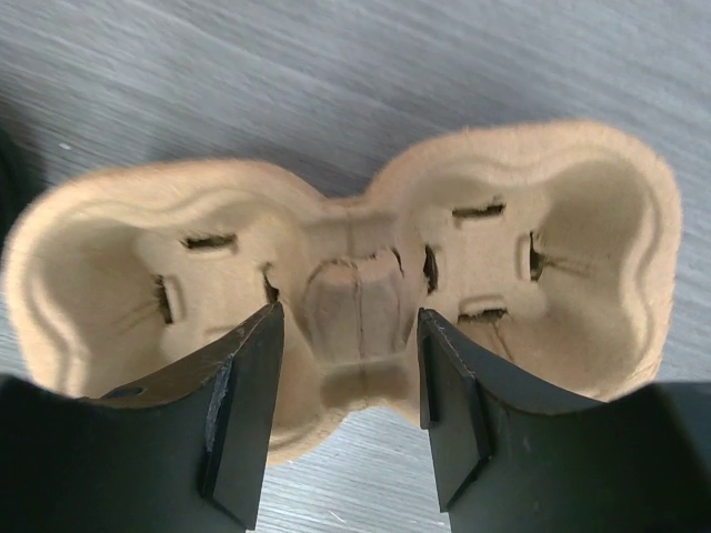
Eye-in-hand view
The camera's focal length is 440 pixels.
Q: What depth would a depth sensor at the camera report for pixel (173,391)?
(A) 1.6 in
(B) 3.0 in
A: B
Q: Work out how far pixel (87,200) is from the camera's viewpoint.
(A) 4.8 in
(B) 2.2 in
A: A
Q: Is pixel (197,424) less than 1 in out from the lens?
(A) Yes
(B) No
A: B
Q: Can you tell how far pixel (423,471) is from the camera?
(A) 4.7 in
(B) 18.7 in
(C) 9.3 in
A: C
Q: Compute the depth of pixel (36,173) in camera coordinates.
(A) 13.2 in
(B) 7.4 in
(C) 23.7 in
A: B
